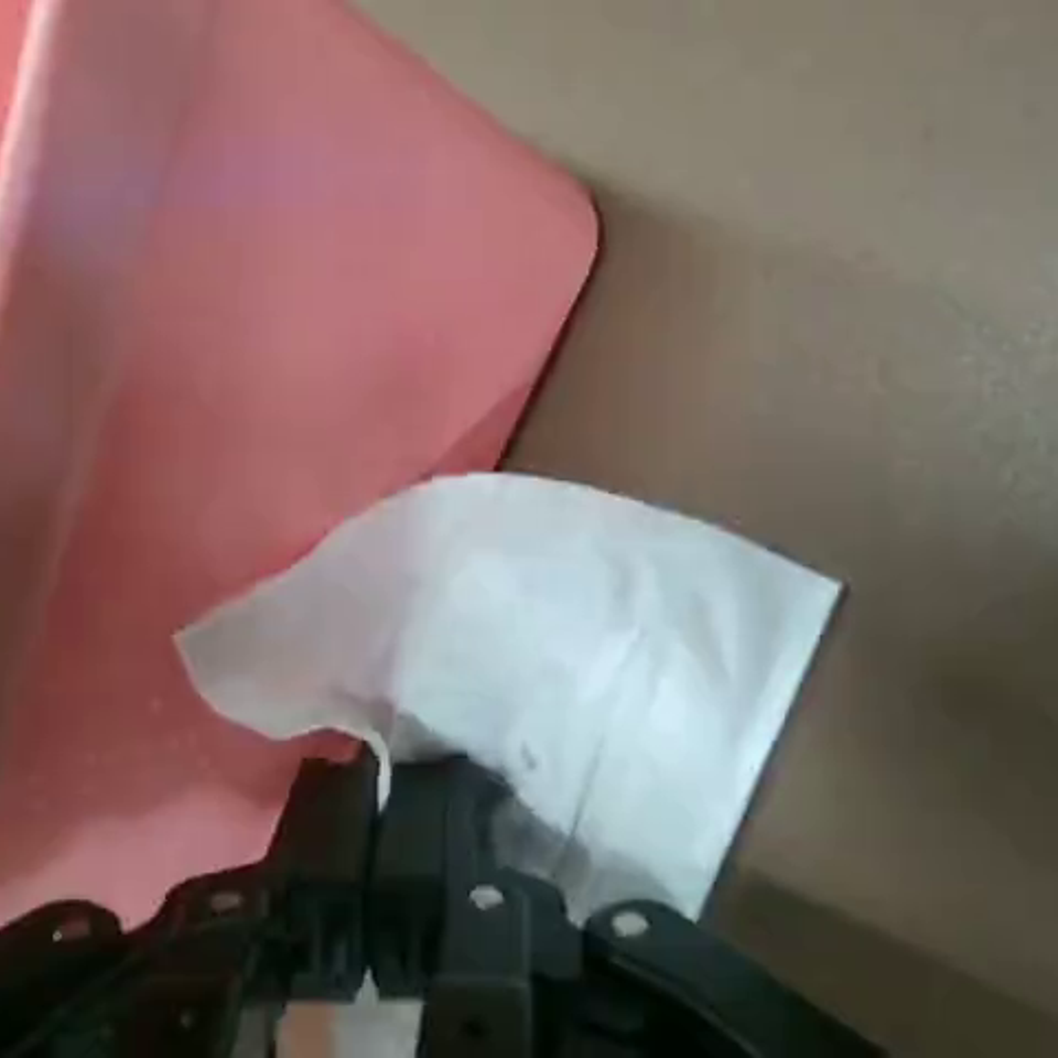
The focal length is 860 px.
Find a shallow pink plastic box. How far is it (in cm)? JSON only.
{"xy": [115, 292], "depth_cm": 9.2}
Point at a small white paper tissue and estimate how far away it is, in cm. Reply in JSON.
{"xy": [600, 644], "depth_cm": 14.7}
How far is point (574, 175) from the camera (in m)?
0.160
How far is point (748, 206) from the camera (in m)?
0.138
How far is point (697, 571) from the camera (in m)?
0.139
